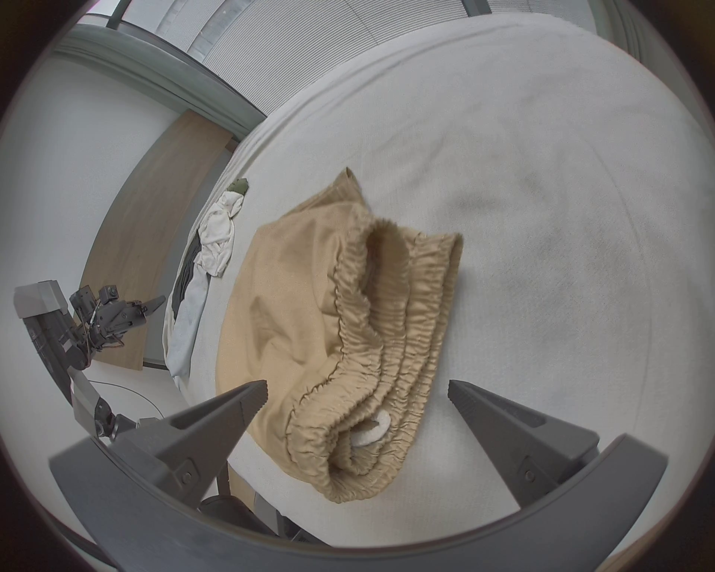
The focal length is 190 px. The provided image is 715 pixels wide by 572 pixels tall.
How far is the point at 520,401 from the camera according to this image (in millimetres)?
75

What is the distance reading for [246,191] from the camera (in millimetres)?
452

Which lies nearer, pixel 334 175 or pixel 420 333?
pixel 420 333

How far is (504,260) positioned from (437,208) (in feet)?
0.20

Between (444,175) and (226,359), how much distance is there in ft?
0.94

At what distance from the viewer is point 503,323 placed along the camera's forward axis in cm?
9.2

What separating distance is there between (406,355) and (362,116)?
34.3 centimetres

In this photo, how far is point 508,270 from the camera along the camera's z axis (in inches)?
3.83

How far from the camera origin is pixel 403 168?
0.543ft

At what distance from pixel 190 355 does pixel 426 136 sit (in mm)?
608

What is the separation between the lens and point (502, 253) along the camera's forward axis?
0.331ft

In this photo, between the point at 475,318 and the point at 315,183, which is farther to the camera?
the point at 315,183

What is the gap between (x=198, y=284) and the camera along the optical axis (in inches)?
16.43

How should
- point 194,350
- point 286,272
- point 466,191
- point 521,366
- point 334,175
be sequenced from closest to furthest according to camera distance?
point 521,366 < point 466,191 < point 286,272 < point 334,175 < point 194,350

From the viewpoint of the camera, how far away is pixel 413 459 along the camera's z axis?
95 millimetres

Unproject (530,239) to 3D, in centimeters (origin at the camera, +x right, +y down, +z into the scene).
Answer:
(10.7, -2.9, 9.2)

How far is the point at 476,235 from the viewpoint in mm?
113

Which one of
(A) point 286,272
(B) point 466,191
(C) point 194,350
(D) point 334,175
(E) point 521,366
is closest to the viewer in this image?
(E) point 521,366

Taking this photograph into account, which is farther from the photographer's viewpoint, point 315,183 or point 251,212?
point 251,212

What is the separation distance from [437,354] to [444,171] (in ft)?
0.47

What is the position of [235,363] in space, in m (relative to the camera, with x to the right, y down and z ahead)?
(-0.131, 0.082, 0.179)

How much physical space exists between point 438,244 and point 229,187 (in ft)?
1.94

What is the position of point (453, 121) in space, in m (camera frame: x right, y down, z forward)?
(0.100, -0.171, 0.148)
